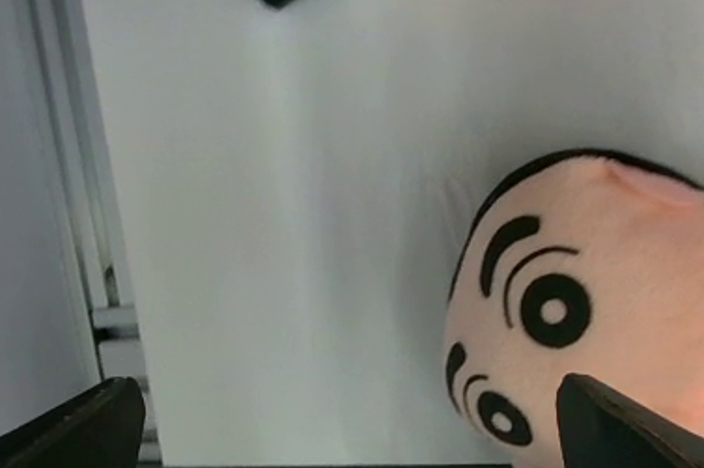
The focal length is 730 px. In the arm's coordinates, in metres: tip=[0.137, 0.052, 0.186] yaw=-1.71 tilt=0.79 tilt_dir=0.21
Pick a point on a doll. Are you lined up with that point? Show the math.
Doll: at (604, 267)
Going straight down, the gripper lands at: (452, 316)
Gap right in the picture ≈ 0.048 m
Gap up in the picture ≈ 0.020 m
Picture right, in the arm's axes = (cos(yaw), sin(yaw)) = (cos(-1.71), sin(-1.71)) = (-0.139, -0.990)
Picture up, in the arm's axes = (-sin(yaw), cos(yaw)) = (0.990, -0.139)
Move = gap right · picture right + gap up · picture up = 0.048 · (-0.139, -0.990) + 0.020 · (0.990, -0.139) = (0.013, -0.050) m
Target = tip + move = (0.137, 0.052) + (0.013, -0.050) = (0.150, 0.002) m
Length of the move = √(0.013² + (-0.050)²) = 0.052 m
Lined up (within 0.02 m)? 0.052 ≥ 0.02, so no
